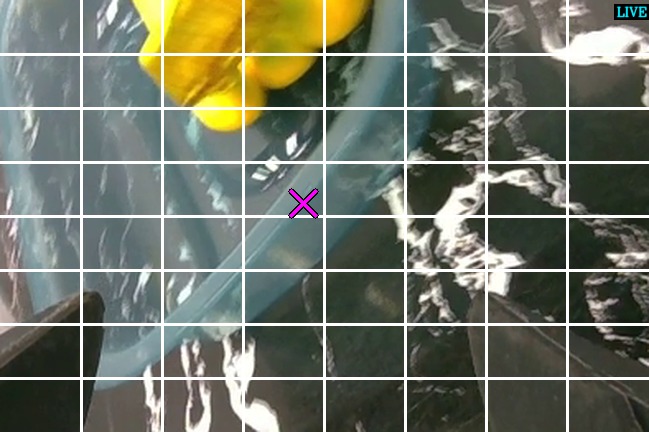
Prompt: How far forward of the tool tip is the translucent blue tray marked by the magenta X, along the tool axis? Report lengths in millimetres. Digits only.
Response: 63

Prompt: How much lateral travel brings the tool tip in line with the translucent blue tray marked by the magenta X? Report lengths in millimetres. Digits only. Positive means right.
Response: 6

